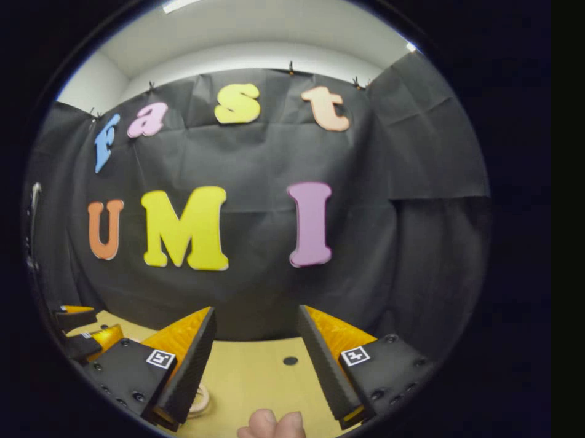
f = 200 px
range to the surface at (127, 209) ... 25.5 inches.
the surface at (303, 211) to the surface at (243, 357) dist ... 26.4 inches.
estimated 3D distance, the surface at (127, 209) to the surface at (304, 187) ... 29.1 inches.
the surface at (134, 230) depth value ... 25.4 inches.
